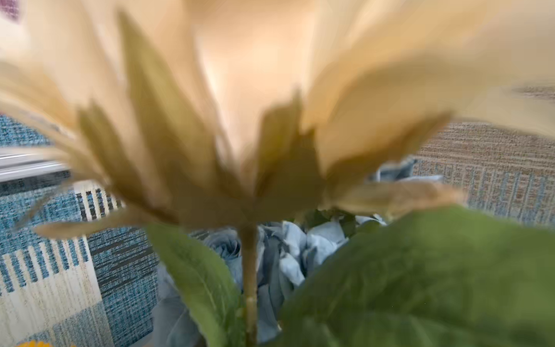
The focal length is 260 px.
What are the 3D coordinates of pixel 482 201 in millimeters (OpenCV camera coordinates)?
(392, 52, 545)

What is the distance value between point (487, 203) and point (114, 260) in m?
0.733

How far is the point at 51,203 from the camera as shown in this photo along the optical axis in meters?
0.385

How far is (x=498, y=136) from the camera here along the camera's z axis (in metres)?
0.509

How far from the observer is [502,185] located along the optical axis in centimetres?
52.0

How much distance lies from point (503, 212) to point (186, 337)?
62.5 centimetres

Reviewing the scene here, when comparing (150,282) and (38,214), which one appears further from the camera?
(150,282)

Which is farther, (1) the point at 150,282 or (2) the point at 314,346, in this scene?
(1) the point at 150,282

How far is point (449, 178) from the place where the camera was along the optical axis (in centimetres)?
57.1

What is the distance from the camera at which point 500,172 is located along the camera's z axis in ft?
1.701

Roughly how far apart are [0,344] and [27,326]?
3.7 cm

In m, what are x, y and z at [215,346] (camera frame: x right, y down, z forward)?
(-0.017, 0.045, 0.068)

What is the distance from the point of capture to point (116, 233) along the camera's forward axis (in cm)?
47.1

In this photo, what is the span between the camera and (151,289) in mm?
539

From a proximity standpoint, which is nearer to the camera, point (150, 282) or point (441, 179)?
point (150, 282)

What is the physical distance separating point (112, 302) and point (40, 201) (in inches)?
9.14

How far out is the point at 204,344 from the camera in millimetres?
74

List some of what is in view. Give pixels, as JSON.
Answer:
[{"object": "cream sunflower", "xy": [255, 82]}]
